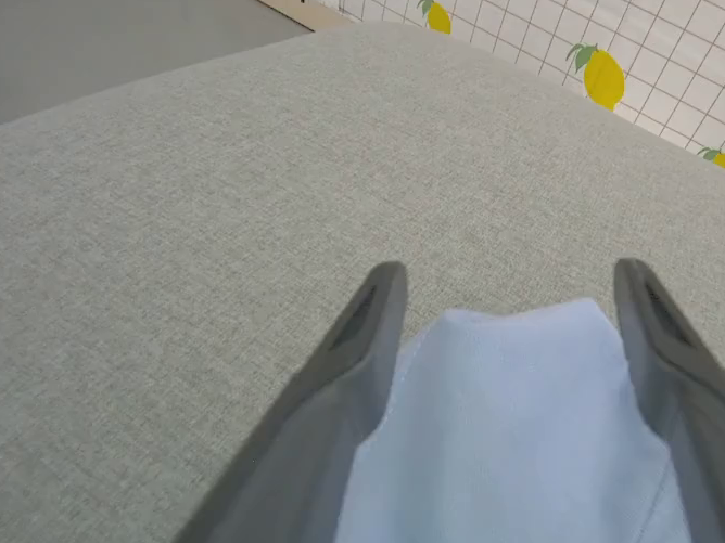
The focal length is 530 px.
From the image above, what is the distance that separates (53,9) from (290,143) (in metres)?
1.044

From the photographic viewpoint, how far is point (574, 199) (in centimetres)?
27.6

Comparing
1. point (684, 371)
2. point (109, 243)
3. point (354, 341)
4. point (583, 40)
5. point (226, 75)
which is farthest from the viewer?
point (583, 40)

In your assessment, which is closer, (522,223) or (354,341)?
(354,341)

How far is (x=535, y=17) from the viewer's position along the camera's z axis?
859 millimetres

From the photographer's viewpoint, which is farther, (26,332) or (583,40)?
(583,40)

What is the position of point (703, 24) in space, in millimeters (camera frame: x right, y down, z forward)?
(515, -382, 695)

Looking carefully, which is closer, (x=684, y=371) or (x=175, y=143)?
(x=684, y=371)

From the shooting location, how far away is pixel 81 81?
36.77 inches

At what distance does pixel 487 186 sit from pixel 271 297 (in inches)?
5.08

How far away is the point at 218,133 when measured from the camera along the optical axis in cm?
28.6

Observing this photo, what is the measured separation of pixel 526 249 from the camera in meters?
0.242

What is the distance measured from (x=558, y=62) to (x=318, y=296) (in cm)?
84.3

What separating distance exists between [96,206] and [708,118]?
875mm

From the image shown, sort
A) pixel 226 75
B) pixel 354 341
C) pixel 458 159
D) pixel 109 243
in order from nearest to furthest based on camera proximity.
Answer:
1. pixel 354 341
2. pixel 109 243
3. pixel 458 159
4. pixel 226 75

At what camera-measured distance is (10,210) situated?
0.783 ft

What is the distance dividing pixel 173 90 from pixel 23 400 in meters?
0.194

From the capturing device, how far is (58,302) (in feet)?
0.680

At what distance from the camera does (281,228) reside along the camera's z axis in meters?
0.238

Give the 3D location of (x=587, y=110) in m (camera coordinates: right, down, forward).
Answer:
(0.176, -0.130, 0.389)

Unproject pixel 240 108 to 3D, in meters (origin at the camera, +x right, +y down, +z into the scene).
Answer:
(-0.065, -0.090, 0.306)

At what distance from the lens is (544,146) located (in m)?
0.317

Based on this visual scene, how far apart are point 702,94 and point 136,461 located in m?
0.903
